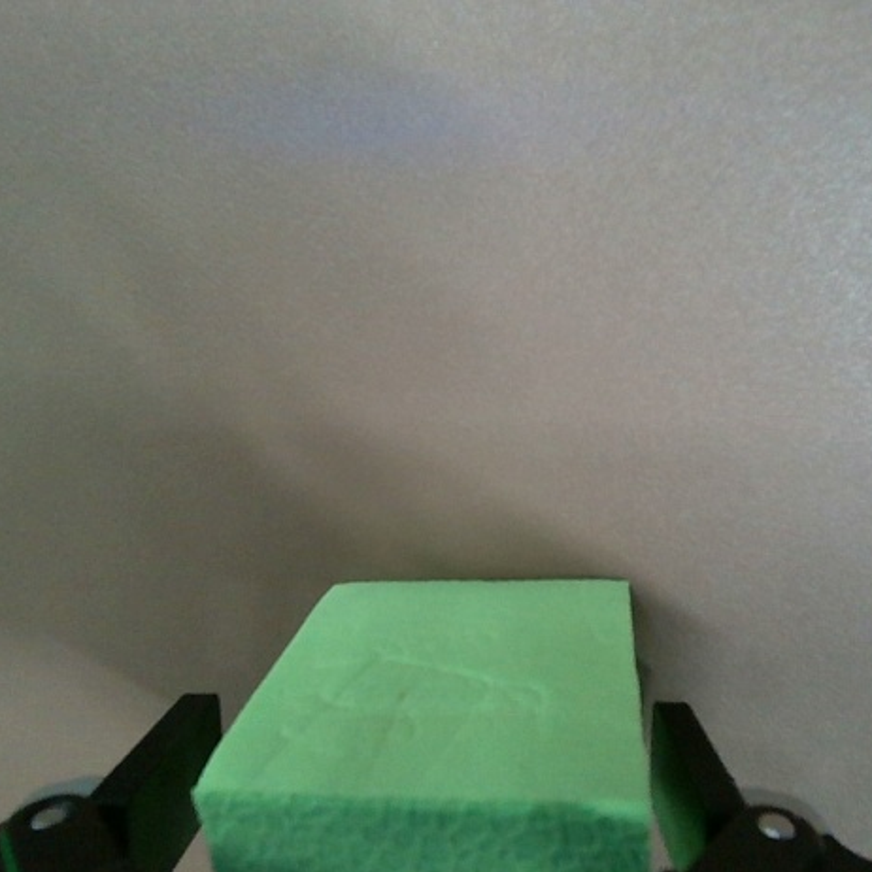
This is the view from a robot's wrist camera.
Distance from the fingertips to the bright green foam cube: 6.6cm.
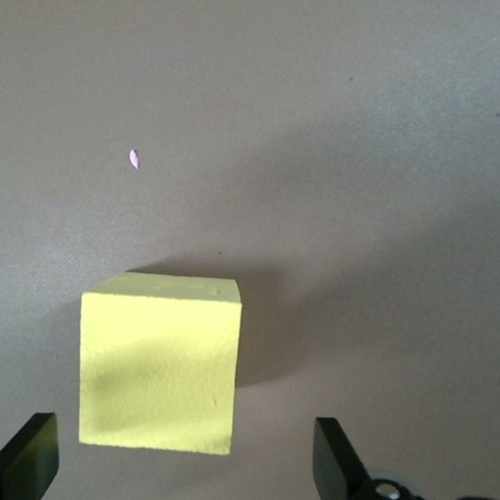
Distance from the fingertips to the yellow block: 4.1cm.
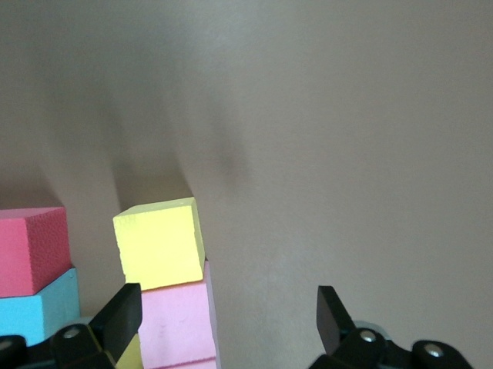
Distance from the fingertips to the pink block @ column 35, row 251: 16.7cm.
